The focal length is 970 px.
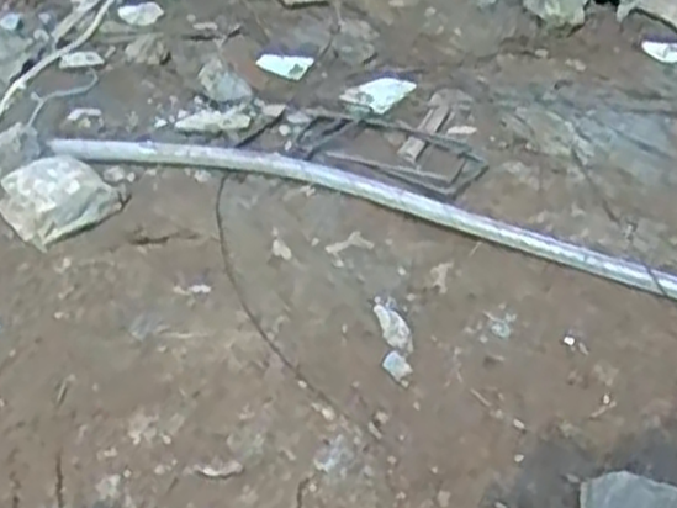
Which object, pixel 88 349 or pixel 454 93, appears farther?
pixel 454 93

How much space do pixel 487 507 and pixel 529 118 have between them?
0.579 m

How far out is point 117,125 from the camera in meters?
1.163

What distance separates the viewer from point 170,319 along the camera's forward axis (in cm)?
90.4

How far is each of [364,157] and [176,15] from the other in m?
0.443

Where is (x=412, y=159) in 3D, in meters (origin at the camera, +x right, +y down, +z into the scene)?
(0.087, -0.111, 1.141)

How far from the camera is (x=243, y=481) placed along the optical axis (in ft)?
2.485

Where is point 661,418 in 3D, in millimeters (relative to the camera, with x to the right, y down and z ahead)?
(285, 145, 856)

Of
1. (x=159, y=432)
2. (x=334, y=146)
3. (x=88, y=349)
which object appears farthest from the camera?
(x=334, y=146)

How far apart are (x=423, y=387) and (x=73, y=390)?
1.008ft

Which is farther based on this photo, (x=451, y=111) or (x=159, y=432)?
(x=451, y=111)

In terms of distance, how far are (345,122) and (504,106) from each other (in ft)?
0.711

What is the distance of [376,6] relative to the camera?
1.505 m

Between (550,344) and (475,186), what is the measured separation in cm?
24.6

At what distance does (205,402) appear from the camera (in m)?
0.809

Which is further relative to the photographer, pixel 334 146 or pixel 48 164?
pixel 334 146

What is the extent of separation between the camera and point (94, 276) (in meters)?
0.937

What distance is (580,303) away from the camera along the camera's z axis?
0.960m

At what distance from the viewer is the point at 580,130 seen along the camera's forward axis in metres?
1.207

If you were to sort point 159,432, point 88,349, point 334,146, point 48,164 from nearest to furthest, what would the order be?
1. point 159,432
2. point 88,349
3. point 48,164
4. point 334,146

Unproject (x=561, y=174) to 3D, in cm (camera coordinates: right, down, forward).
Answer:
(26.0, -9.3, 113.4)

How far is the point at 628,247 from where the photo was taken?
101.2 centimetres

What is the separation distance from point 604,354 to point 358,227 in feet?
0.916
